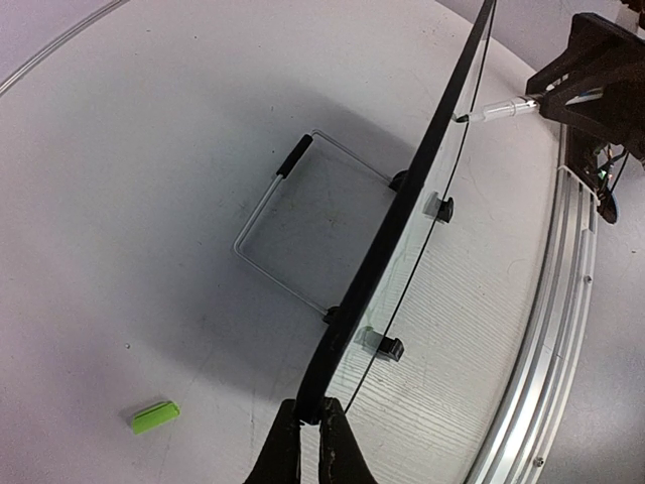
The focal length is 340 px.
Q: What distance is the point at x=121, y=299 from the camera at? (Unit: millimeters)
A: 259 millimeters
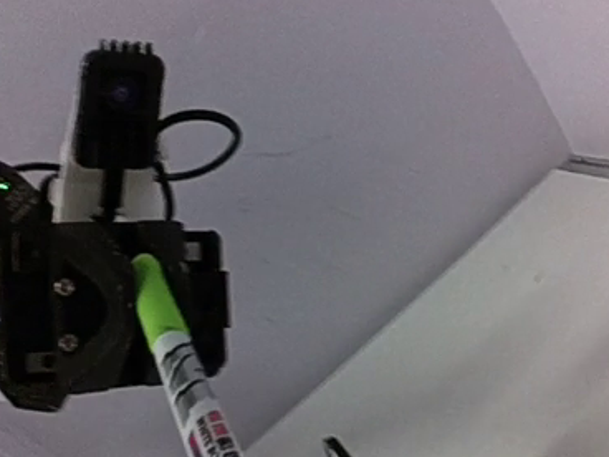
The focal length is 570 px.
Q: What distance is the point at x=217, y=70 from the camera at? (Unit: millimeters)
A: 674 millimeters
